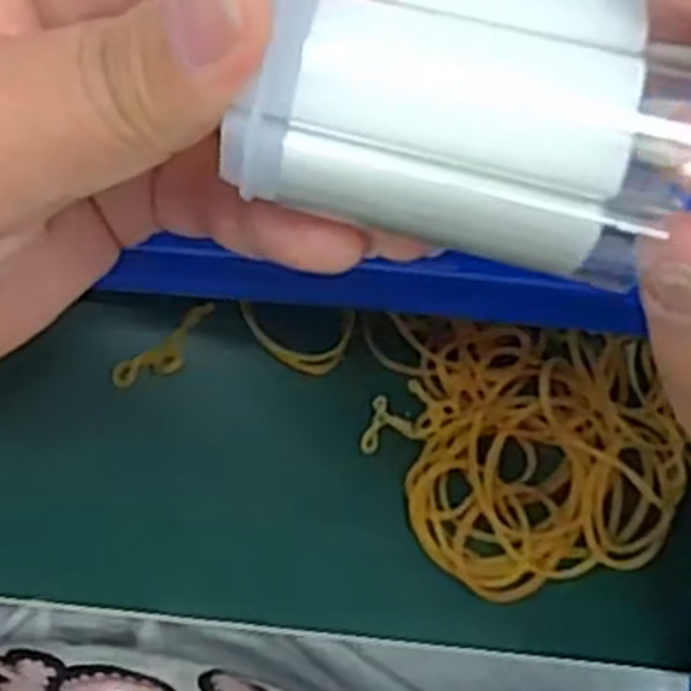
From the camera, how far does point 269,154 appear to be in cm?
14.8

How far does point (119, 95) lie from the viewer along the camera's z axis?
14.3 centimetres

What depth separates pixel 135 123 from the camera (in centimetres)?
14.5

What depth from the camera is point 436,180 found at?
150 mm

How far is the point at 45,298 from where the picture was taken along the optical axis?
210 millimetres

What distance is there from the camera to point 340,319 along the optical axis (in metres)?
0.297

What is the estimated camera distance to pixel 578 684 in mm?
491

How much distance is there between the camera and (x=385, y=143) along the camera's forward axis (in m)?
0.147

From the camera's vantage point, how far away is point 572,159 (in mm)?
147
